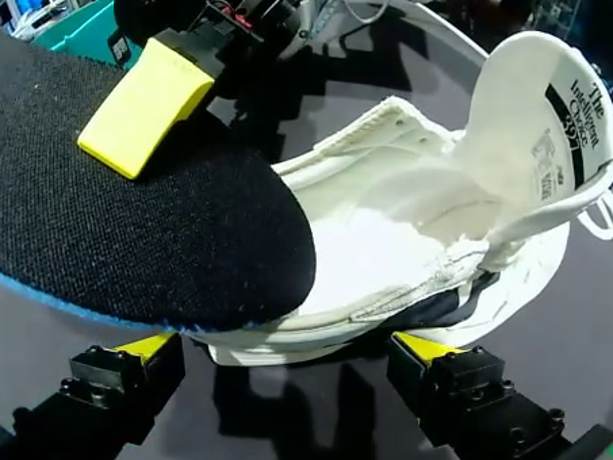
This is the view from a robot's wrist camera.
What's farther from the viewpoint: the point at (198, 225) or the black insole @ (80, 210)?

the point at (198, 225)

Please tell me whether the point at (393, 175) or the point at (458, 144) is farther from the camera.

the point at (393, 175)

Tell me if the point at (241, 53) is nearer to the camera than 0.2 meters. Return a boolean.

true

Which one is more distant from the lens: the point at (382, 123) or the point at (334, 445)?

the point at (334, 445)

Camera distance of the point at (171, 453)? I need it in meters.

0.131 meters

